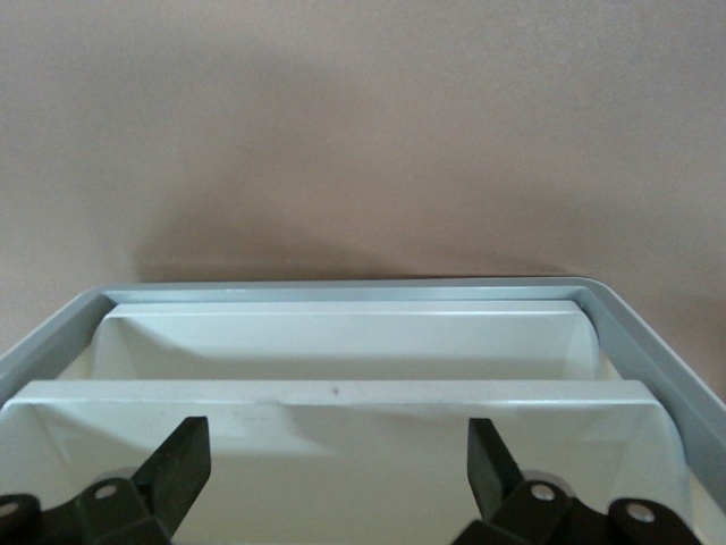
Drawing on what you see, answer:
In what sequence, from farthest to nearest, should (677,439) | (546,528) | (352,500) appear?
(352,500)
(677,439)
(546,528)

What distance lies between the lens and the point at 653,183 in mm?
212

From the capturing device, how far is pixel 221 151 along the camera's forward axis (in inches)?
8.67

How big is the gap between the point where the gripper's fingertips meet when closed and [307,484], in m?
0.035

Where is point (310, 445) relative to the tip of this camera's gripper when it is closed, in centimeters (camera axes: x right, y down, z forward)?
(-1.2, 0.4, 0.8)

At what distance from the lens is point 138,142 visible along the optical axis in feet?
0.723

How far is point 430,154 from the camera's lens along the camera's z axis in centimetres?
21.4

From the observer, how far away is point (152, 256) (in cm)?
25.0

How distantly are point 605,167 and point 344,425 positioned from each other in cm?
17.1

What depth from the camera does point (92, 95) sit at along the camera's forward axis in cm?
21.2

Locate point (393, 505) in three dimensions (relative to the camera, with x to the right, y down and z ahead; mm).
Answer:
(11, 99, 190)

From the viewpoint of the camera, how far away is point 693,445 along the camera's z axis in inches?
5.67

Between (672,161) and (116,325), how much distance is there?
0.291 meters

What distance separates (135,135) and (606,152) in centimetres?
23.0

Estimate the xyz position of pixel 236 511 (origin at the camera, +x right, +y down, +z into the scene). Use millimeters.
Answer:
(-59, 106, 198)

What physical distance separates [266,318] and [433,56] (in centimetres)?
15.0

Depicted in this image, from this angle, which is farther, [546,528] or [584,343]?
[584,343]

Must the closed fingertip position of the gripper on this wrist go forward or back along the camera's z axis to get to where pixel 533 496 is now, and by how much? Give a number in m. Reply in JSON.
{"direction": "back", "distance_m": 0.061}

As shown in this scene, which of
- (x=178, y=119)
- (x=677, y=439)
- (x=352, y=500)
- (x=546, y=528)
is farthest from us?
(x=178, y=119)

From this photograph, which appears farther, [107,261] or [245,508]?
[107,261]

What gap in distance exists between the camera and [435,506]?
189 millimetres

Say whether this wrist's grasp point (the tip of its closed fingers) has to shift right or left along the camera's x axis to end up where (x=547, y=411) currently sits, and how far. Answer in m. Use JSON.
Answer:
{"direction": "right", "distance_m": 0.075}

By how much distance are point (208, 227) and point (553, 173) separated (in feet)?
0.594

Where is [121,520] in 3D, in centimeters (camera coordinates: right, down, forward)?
(-5.1, 5.0, 9.0)

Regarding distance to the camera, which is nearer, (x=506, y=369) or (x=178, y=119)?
(x=178, y=119)

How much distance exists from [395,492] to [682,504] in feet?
0.334

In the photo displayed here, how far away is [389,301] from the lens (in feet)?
0.757
